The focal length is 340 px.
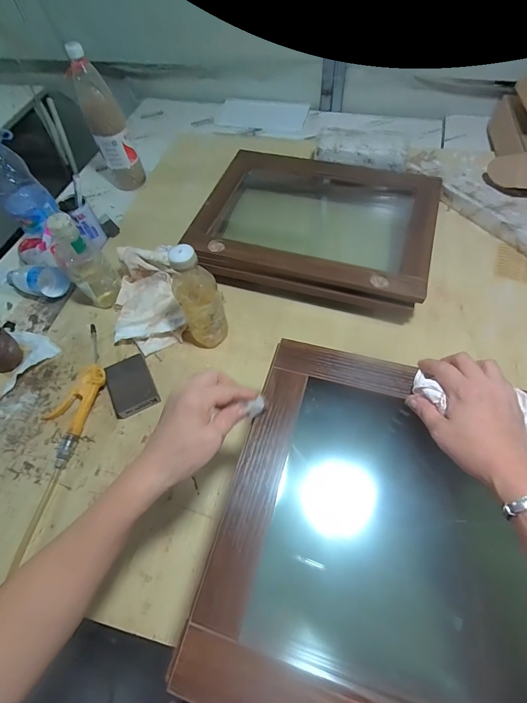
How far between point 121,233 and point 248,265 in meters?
0.386

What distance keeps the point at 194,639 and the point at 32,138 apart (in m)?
1.671

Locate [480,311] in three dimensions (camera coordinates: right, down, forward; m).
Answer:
(0.428, -0.078, 0.673)

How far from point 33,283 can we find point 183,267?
16.48 inches

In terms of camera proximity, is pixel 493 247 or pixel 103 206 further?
pixel 103 206

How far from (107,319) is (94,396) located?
180 mm

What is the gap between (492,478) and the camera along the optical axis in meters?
0.297

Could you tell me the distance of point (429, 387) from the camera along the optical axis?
0.365 m

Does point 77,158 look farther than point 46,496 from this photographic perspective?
Yes

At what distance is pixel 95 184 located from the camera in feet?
3.172

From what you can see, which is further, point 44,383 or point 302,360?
point 44,383

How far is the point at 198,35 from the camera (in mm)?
1287

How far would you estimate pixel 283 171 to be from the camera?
2.732 feet

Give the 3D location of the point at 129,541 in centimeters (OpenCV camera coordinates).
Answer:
(-19.1, 27.2, 48.6)

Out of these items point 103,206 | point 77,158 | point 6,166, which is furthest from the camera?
point 77,158

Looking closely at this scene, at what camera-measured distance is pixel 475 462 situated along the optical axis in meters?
0.309

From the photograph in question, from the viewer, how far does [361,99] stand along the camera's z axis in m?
1.062

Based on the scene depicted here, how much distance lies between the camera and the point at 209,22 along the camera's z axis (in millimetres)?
1281

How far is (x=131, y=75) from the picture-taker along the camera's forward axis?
3.946ft

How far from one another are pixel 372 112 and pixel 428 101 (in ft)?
0.522

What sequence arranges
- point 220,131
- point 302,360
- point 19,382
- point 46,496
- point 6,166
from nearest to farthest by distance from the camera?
point 302,360
point 46,496
point 19,382
point 6,166
point 220,131

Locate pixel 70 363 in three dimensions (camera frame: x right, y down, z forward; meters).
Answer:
(-0.366, 0.023, 0.648)

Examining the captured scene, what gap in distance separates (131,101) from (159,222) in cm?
80.7
